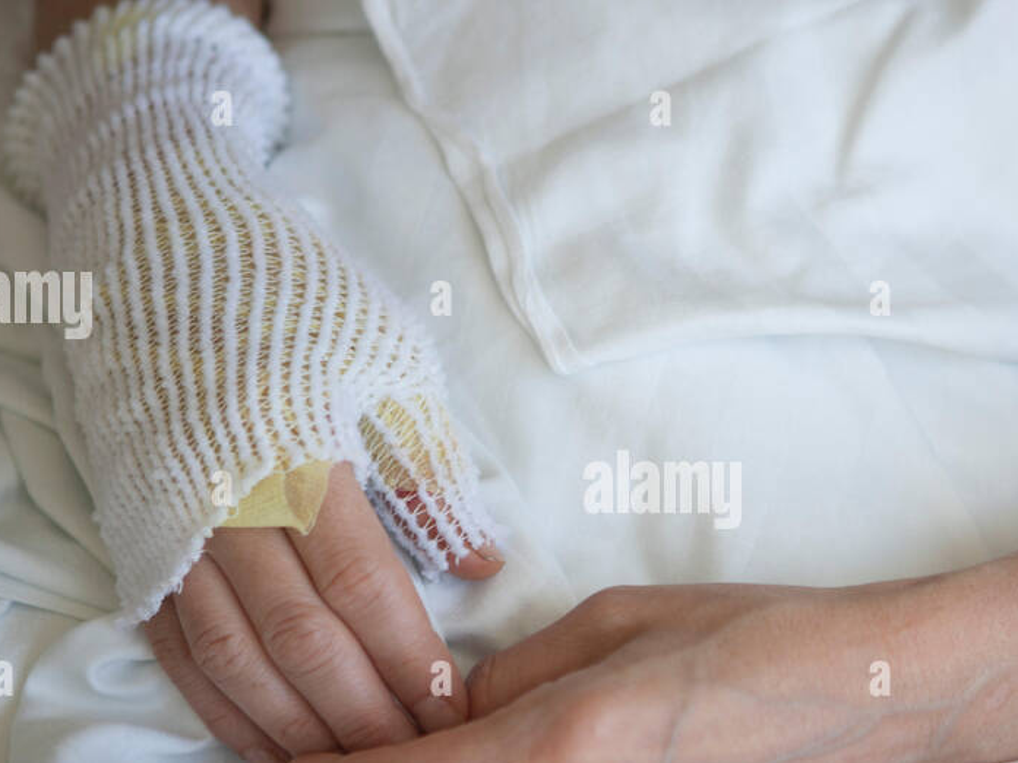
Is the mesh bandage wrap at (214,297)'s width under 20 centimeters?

Yes.

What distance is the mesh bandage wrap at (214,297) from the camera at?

It's 50.0 centimeters away.

